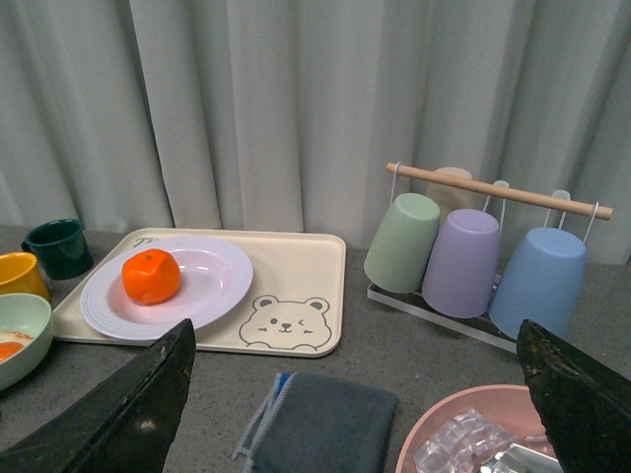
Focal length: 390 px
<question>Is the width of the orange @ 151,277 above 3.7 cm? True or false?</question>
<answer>true</answer>
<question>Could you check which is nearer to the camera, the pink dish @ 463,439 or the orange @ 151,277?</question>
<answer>the pink dish</answer>
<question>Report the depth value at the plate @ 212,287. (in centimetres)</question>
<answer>57.6 cm</answer>
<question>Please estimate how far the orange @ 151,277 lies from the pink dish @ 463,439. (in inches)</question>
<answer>16.0 in</answer>
